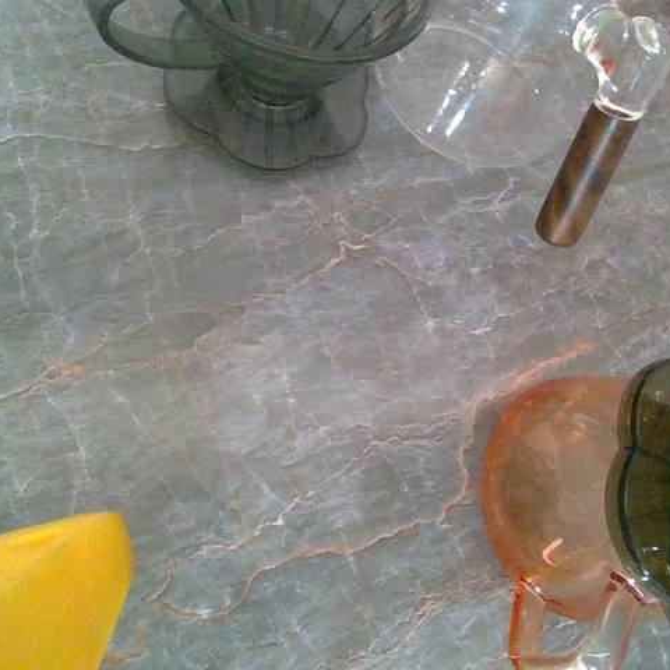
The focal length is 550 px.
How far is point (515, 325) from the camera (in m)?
0.27
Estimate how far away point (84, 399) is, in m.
0.20
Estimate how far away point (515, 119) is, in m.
0.31
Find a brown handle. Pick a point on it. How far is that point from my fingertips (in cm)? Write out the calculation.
Where the fingertips would meet: at (398, 539), depth ≈ 9.4 cm
Brown handle: at (603, 136), depth ≈ 21.6 cm
Ahead = object depth − fingertip depth = 21.6 − 9.4 = 12.2 cm
Right of the fingertips ≈ 8.3 cm
Down from the fingertips ≈ -11.4 cm
Total distance = √(ahead² + right² + down²) = √(12.2² + 8.3² + (-11.4)²) = 18.6 cm
